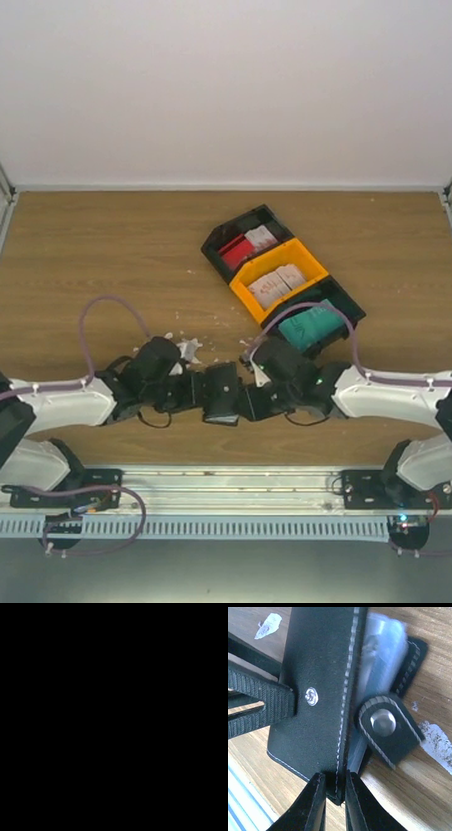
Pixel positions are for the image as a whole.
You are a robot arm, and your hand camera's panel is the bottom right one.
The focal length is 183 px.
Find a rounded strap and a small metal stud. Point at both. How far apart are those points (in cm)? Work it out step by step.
Rounded strap: at (386, 726), depth ≈ 8.4 cm
Small metal stud: at (311, 696), depth ≈ 9.4 cm
Difference in the image plane ≈ 3.9 cm
Depth difference = 9.4 − 8.4 = 1.0 cm
Distance = √(difference in the image plane² + depth difference²) = √(3.9² + 1.0²) = 4.0 cm
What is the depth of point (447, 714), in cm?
8.6
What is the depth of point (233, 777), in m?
0.215
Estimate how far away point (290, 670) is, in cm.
10.3
